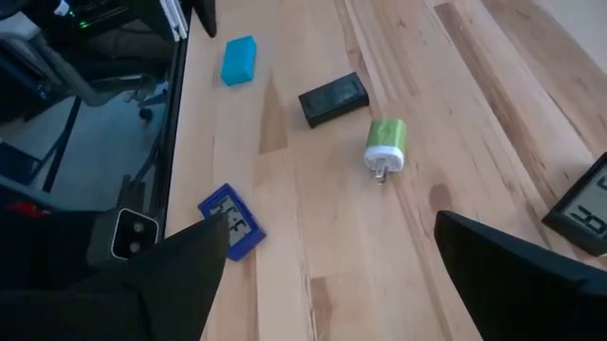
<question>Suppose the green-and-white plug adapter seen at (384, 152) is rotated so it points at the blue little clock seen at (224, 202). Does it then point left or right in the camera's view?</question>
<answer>left</answer>
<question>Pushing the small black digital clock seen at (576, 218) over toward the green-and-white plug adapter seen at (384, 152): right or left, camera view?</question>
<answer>left</answer>
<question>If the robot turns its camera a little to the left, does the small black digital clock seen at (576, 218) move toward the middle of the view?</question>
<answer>no</answer>
